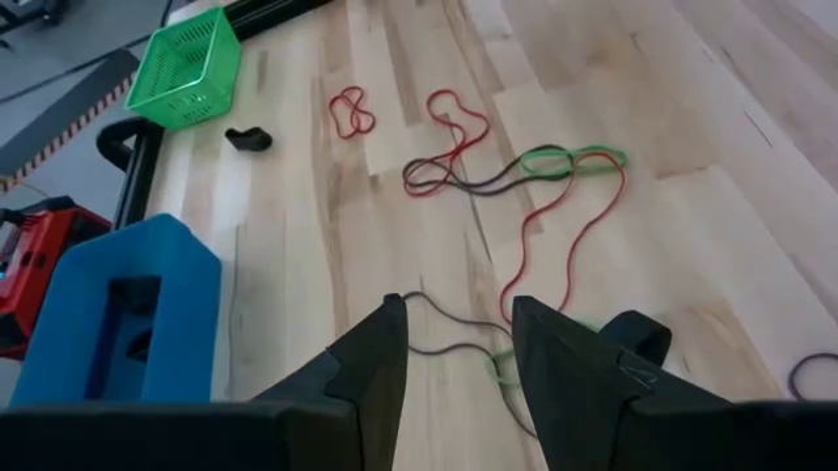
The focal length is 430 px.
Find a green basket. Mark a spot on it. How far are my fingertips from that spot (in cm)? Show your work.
Where the fingertips would meet: pixel (462, 313), depth ≈ 11.0 cm
Green basket: pixel (173, 100), depth ≈ 48.6 cm
Forward = object depth - fingertip depth = 48.6 - 11.0 = 37.6 cm
Right of the fingertips ≈ -29.8 cm
Down from the fingertips ≈ -18.0 cm
Straight-line distance = √(forward² + right² + down²) = √(37.6² + (-29.8)² + (-18.0)²) = 51.2 cm
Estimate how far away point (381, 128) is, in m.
0.420
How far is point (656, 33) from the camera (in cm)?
36.9
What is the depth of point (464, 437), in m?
0.266
